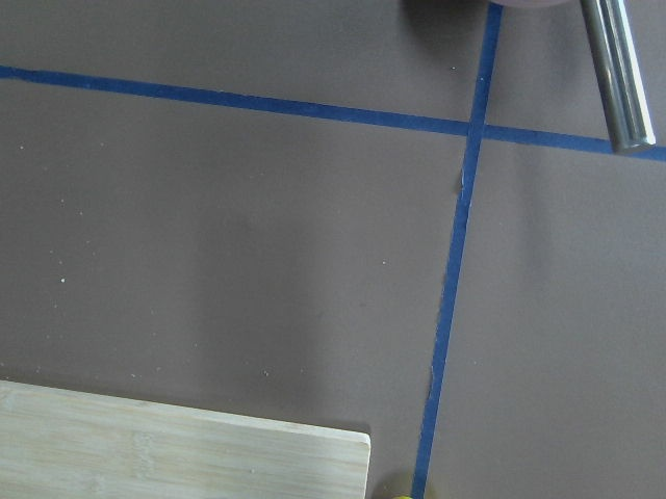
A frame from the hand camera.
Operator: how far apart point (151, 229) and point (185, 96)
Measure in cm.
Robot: 10.3 centimeters
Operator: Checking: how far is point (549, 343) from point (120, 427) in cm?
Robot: 33.1 centimeters
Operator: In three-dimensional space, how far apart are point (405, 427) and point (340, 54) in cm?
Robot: 28.4 centimeters
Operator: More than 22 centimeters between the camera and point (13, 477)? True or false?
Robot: true
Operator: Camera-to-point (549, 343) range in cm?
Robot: 35.8 centimeters
